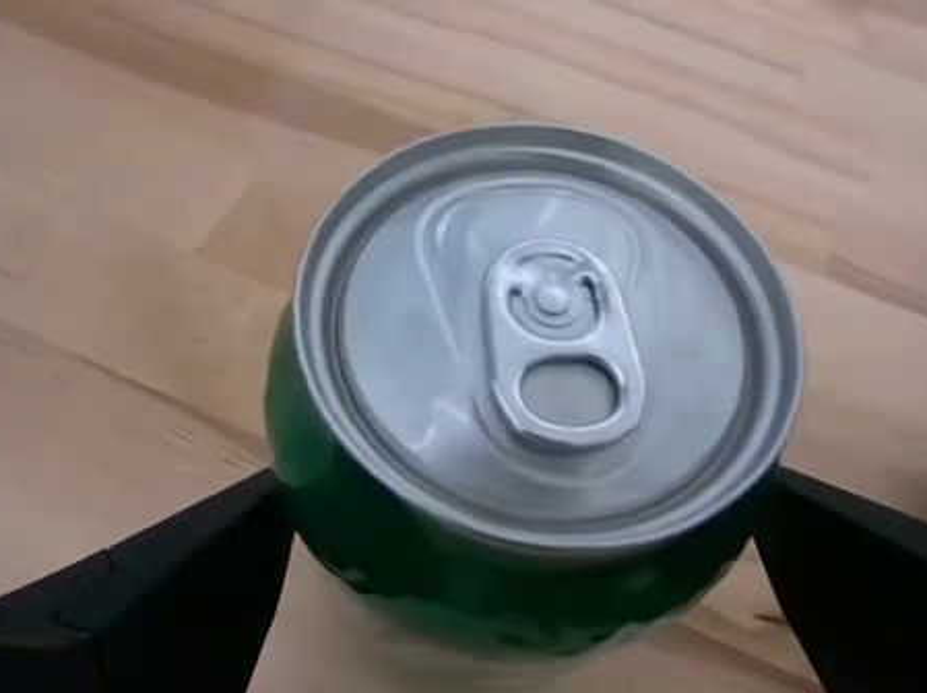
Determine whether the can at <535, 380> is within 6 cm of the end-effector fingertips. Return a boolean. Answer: True
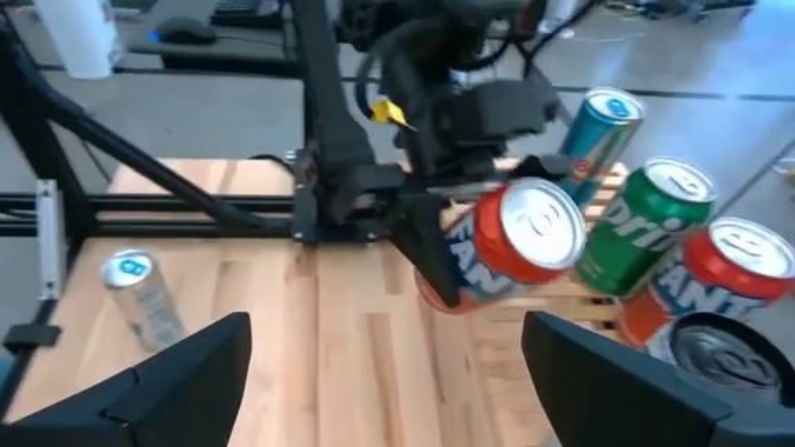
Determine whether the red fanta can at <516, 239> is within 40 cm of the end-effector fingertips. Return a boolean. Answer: True
